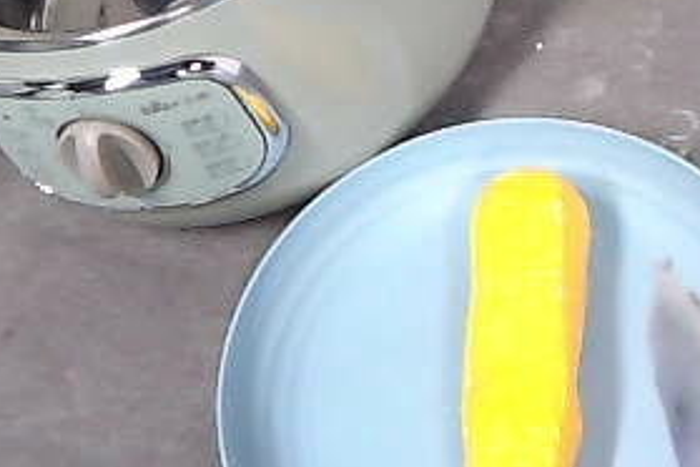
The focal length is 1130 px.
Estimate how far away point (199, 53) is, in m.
0.386
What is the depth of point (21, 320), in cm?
49.2
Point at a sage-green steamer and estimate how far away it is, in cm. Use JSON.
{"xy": [307, 6], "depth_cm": 39.1}
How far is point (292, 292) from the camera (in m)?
0.438
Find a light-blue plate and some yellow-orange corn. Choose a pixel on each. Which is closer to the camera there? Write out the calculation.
Light-blue plate: pixel (332, 433), depth ≈ 40.5 cm
Yellow-orange corn: pixel (528, 357), depth ≈ 36.2 cm
Compare the depths: 36.2 < 40.5
Closer to the camera: yellow-orange corn
